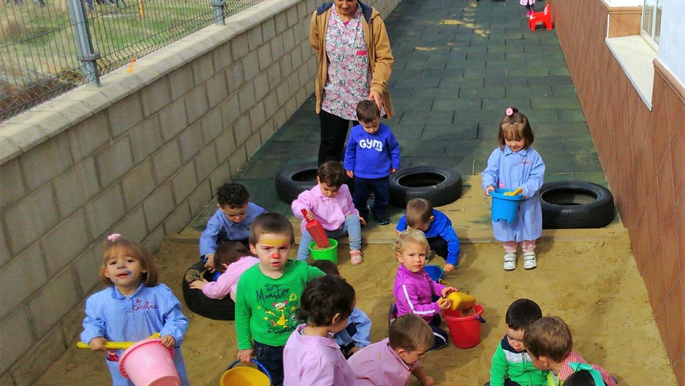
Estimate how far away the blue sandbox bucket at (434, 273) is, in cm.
540.2
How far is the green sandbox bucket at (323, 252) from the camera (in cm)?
591.8
